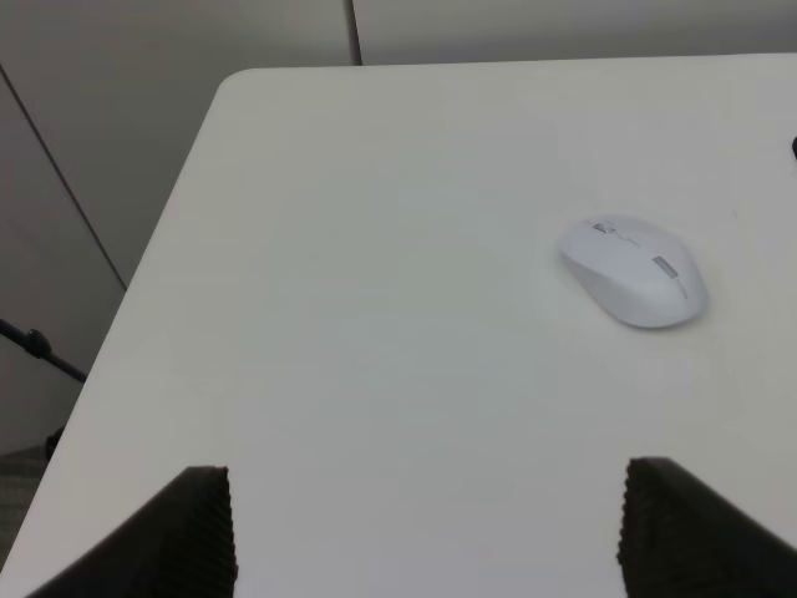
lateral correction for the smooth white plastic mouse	right
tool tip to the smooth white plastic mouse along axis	32.0 cm
